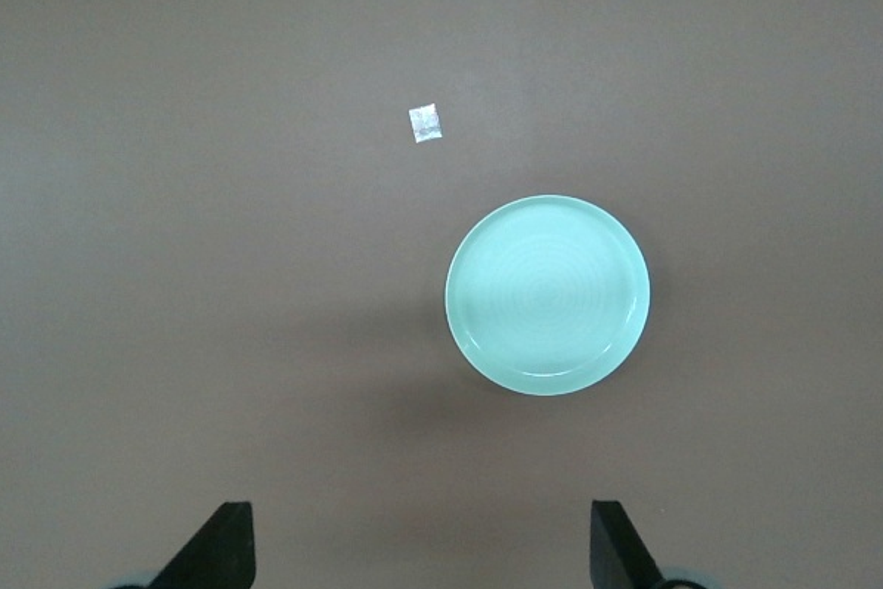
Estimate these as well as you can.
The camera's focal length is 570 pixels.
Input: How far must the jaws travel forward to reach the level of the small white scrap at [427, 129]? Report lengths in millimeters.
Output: about 358 mm
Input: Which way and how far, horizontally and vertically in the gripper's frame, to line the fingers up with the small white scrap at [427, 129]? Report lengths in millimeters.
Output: left by 19 mm; up by 181 mm
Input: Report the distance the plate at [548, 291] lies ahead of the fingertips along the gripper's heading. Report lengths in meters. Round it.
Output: about 0.37 m
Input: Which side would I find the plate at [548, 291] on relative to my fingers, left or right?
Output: right
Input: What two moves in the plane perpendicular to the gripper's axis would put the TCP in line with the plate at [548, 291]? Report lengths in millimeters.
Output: right by 92 mm; up by 37 mm
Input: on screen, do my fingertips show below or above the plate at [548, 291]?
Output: below
